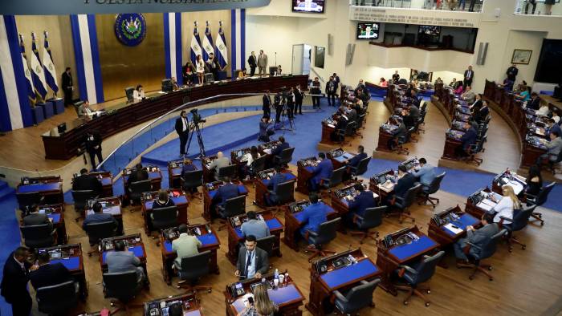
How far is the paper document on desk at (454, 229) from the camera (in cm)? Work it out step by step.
Edges: (444, 224), (460, 233)
Real size ≈ 33.8 cm
Size in pixels = √((460 - 444)² + (233 - 224)²) = 18 px
Focal length ≈ 420 px
Depth = focal length · real size / size in pixels = 420 · 33.8 / 18 = 788.7 cm
